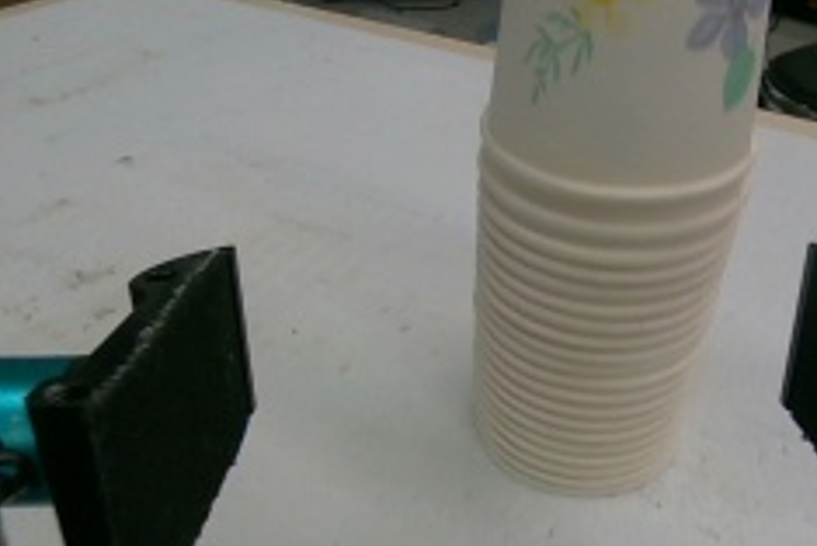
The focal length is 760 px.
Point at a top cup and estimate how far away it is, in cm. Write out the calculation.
Pixel: (631, 57)
Endpoints: (502, 27), (764, 60)
Size in the image = √((764 - 502)² + (60 - 27)²) = 264 px
True size ≈ 6.0 cm
Distance = focal length · true size / size in the image = 760 · 6.0 / 264 = 17.3 cm
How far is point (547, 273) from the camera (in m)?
0.19
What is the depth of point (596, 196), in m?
0.18
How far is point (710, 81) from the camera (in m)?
0.16
